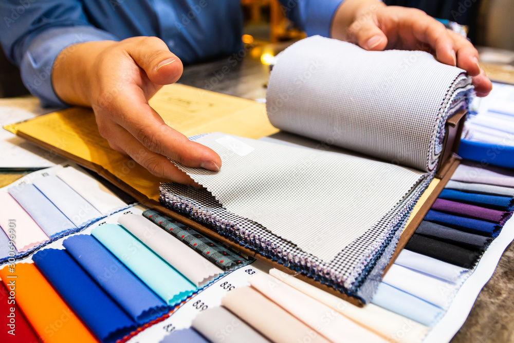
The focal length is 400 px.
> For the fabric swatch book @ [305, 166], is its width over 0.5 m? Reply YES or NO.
NO
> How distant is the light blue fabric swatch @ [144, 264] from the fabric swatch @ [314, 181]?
~0.138 m
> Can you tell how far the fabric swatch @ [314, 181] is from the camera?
~0.308 m
